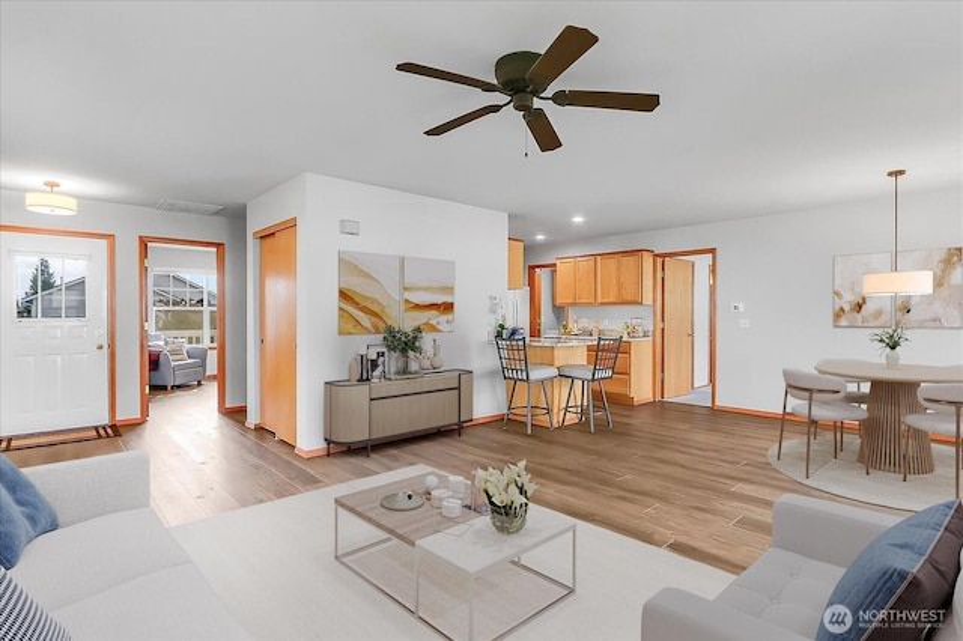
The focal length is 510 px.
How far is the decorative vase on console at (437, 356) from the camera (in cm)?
542.8
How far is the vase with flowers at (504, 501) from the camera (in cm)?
212.7
